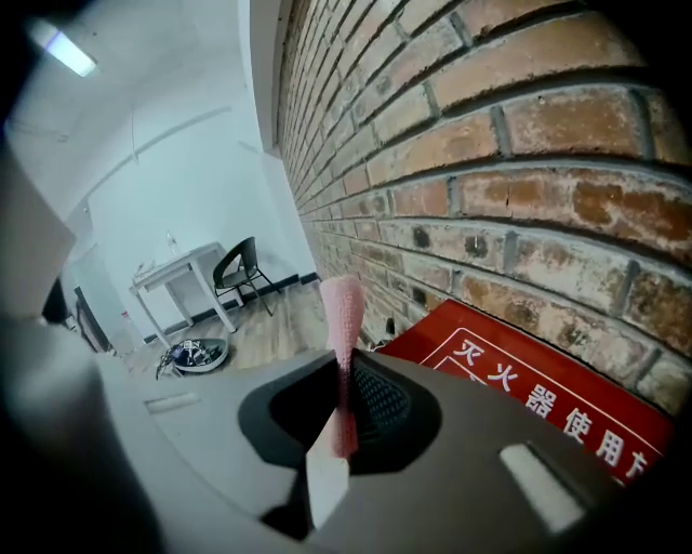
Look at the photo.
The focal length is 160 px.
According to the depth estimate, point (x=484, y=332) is 13 cm from the camera.
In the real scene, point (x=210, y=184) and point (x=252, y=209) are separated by 53 cm, point to point.
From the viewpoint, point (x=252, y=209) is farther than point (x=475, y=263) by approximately 130 cm.
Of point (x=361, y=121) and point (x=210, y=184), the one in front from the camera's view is point (x=361, y=121).
